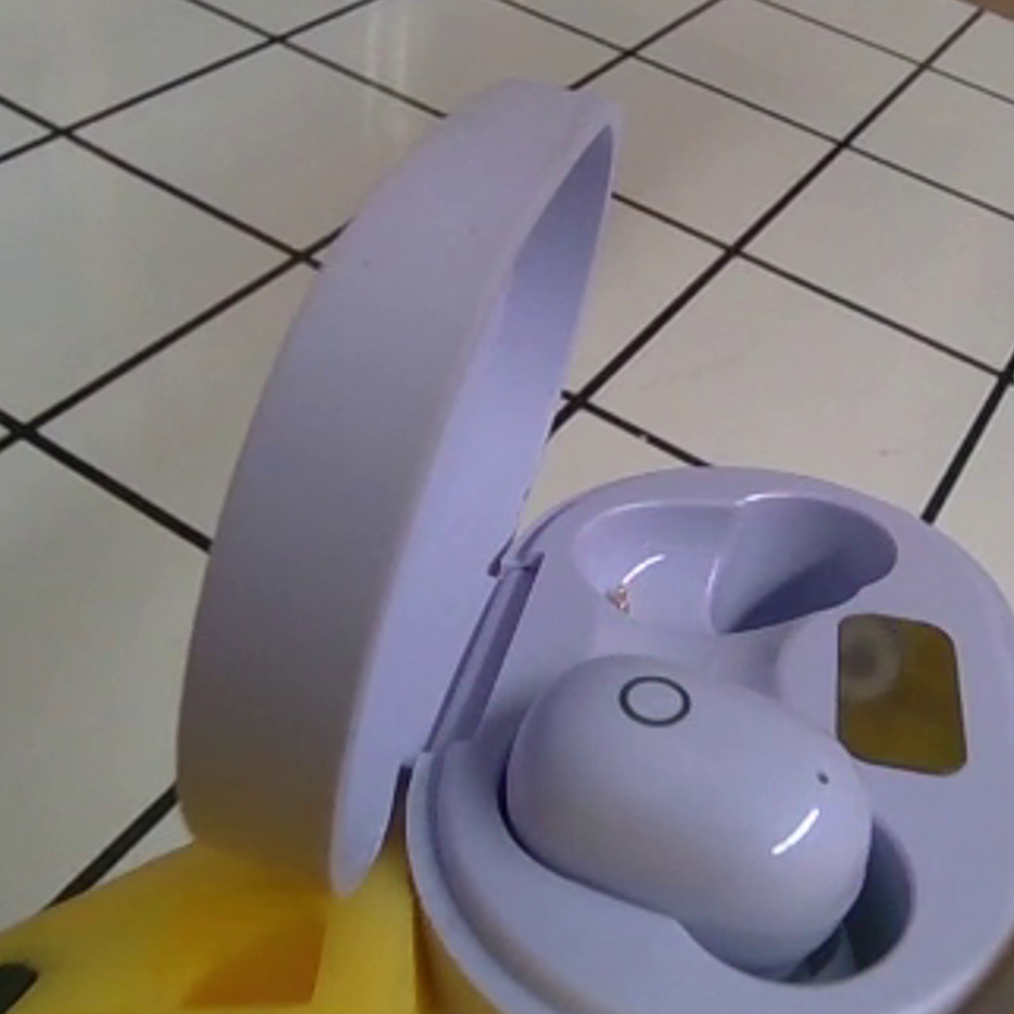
**Question:** The seated earbud stays put; if you carried the lavender charging case at x=382, y=565 there, would you move it right or left across the image? Answer in JSON.
**Answer:** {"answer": "right"}

**Question:** The lid: which way does the seated earbud have to move to get there, right or left? Answer in JSON.
**Answer:** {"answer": "left"}

**Question:** Down or up: in the picture, where is the lavender charging case at x=382, y=565 compared with the seated earbud? Answer in JSON.
**Answer:** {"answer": "up"}

**Question:** Would the gripper, opening to 0.03 metres, be wide enough for the seated earbud? Answer in JSON.
**Answer:** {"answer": true}

